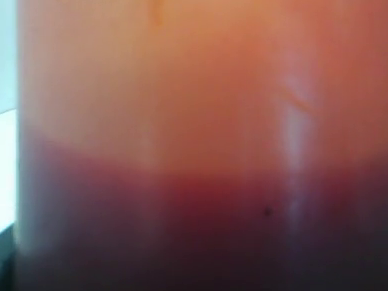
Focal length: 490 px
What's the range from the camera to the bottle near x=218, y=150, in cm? Roughly 7.1 cm.
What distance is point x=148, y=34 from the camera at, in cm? Roughly 6.8 cm.
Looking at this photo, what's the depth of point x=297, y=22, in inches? Roughly 2.7 in.
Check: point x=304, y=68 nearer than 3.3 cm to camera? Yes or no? No.
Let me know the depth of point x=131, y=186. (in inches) Roughly 2.9 in.
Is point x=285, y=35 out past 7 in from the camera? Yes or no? No.
